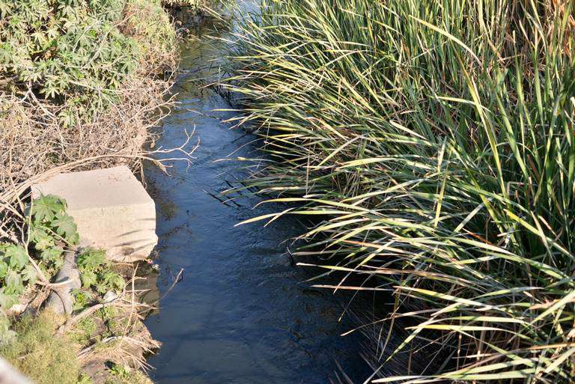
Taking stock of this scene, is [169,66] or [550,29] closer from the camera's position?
[550,29]

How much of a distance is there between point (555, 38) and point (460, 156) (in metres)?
0.78

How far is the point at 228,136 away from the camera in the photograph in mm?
7637

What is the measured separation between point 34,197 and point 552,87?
382 cm

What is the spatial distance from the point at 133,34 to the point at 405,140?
5437mm

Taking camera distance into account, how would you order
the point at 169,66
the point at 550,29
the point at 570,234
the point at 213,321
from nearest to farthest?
1. the point at 570,234
2. the point at 550,29
3. the point at 213,321
4. the point at 169,66

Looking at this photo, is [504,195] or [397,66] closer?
[504,195]

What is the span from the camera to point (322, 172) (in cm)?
544

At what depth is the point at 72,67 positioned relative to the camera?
5.70 m

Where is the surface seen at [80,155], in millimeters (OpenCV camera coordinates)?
(-1916, -340, 5684)

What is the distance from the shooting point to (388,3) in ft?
18.0

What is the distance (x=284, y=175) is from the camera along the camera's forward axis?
5.35 m

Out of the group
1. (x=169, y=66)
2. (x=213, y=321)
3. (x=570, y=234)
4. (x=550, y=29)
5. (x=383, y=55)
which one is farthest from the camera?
(x=169, y=66)

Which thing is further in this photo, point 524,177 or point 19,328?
point 19,328

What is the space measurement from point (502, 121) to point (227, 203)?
3139 millimetres

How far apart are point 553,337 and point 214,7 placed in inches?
426

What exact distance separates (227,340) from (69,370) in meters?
1.18

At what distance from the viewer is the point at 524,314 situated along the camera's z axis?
2.80 metres

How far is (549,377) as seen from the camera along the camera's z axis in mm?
2771

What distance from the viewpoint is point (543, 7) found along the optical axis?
4.55 meters

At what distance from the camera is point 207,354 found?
4.15 meters

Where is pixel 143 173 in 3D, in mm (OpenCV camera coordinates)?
(-1536, -200, 6547)

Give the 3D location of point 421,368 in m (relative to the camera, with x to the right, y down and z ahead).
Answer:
(0.80, 1.05, 3.65)
